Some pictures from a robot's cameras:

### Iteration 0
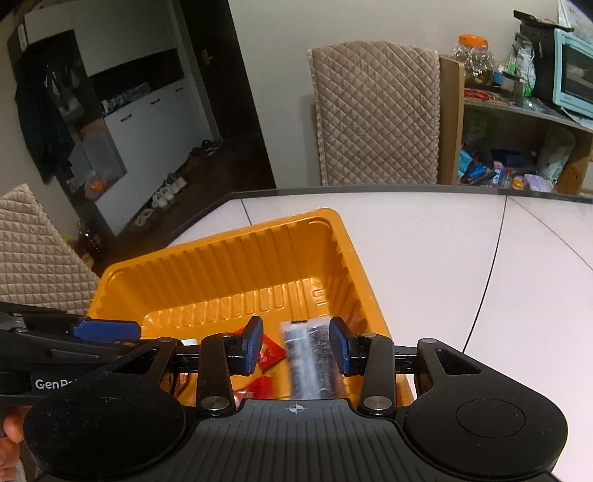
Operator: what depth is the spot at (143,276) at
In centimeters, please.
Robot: 27.8 cm
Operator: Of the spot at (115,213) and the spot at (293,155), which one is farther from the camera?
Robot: the spot at (115,213)
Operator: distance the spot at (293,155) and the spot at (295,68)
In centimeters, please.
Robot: 43.2 cm
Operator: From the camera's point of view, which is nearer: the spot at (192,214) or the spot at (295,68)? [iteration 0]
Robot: the spot at (295,68)
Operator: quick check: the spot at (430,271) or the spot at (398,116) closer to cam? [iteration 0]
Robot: the spot at (430,271)

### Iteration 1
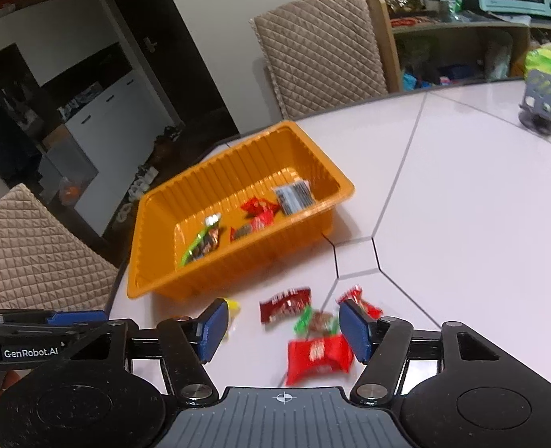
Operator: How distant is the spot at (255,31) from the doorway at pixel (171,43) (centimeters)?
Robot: 212.3 cm
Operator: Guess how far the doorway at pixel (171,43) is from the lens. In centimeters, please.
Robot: 248.5 cm
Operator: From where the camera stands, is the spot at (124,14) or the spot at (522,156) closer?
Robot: the spot at (522,156)

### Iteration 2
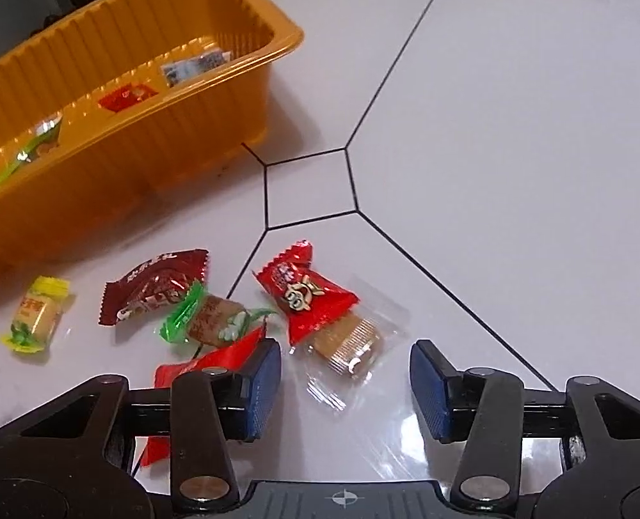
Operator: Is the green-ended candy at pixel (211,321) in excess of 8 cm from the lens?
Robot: yes
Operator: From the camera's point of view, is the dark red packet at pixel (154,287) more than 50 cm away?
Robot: no

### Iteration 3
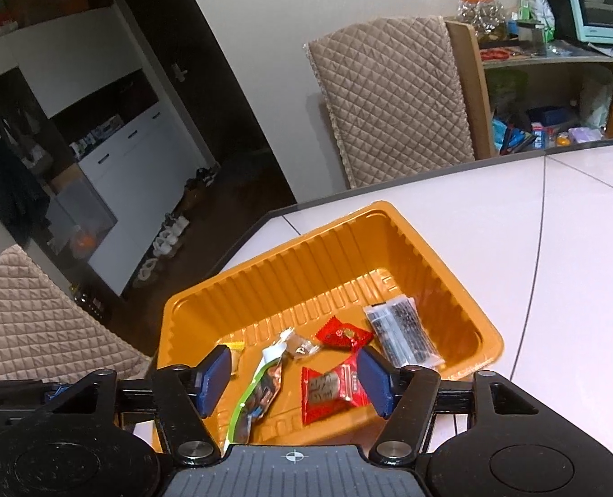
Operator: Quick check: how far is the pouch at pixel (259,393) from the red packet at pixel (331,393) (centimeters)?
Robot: 6.9 cm
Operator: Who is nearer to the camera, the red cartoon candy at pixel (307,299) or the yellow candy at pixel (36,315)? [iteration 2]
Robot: the red cartoon candy
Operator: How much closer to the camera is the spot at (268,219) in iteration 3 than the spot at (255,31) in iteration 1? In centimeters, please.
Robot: 39.9 cm
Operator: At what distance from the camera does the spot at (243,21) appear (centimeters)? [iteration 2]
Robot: 25.9 cm
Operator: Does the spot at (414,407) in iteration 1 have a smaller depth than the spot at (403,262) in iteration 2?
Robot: yes
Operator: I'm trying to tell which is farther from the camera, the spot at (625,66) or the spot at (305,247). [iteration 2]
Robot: the spot at (625,66)
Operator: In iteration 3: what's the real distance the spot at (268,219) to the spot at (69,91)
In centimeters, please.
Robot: 217.9 cm
